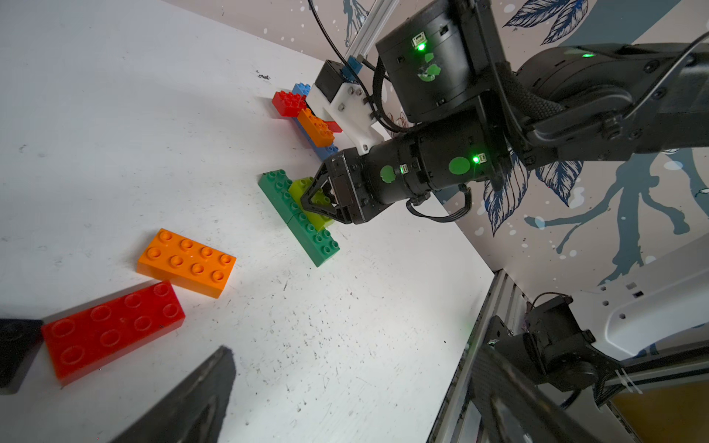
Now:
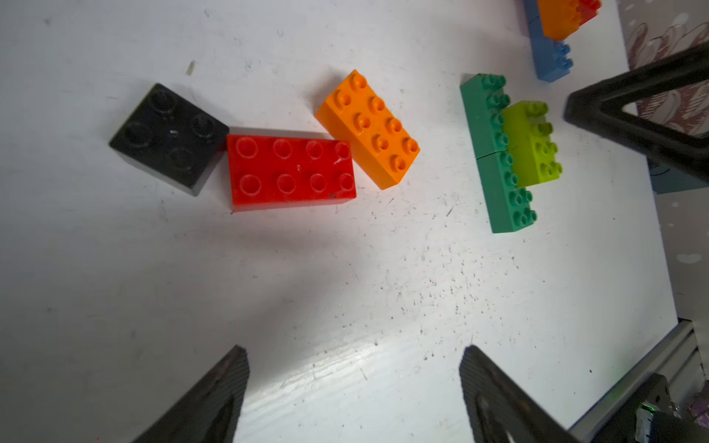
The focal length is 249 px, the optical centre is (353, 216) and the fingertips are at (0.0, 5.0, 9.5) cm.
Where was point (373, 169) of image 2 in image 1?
[201, 288]
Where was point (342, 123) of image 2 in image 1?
[159, 269]
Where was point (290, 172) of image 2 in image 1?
[112, 328]
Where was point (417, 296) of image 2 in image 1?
[275, 363]
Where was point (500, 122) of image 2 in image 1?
[294, 206]
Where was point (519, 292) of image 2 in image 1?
[365, 315]
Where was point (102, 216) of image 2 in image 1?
out of view
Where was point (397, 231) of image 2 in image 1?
[241, 323]
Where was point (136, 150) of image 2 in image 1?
out of view
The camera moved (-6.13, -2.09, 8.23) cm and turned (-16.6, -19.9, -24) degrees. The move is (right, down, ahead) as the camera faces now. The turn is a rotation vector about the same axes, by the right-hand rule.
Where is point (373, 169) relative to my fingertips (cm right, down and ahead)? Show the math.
Same point in image 1: (201, 288)
Lens distortion: small
Without the rotation = (201, 288) rotated by (16.6, 19.9, 24) degrees = (302, 169)
Parallax in x = 302 - 373 = -71 px
Pixels from centre = 302 - 353 = -51 px
Depth = (focal length × move right - pixels from centre × move ahead) / parallax = (249 × (-6.13) - (-51) × 8.23) / (-71) = (-1526.37 - (-419.73)) / (-71) = -1106.64 / (-71) = 15.6 cm
Right of the camera ≈ 1.3 cm
Down from the camera ≈ -2.8 cm
Offset = (right, down, depth) - fingertips = (1.3, -2.8, 15.6) - (0.0, 5.0, 9.5) = (1.3, -7.8, 6.1) cm
Would closing now pinch that exact spot? no
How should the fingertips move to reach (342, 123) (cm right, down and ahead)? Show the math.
Same point in image 1: (159, 269)
Lens distortion: small
Without the rotation = (159, 269) rotated by (16.6, 19.9, 24) degrees = (278, 140)
Parallax in x = 278 - 342 = -64 px
Pixels from centre = 278 - 353 = -75 px
Depth = (focal length × move right - pixels from centre × move ahead) / parallax = (249 × (-6.13) - (-75) × 8.23) / (-64) = (-1526.37 - (-617.25)) / (-64) = -909.12 / (-64) = 14.2 cm
Right of the camera ≈ -0.6 cm
Down from the camera ≈ -5.0 cm
Offset = (right, down, depth) - fingertips = (-0.6, -5.0, 14.2) - (0.0, 5.0, 9.5) = (-0.6, -10.0, 4.7) cm
Would closing now pinch that exact spot? no
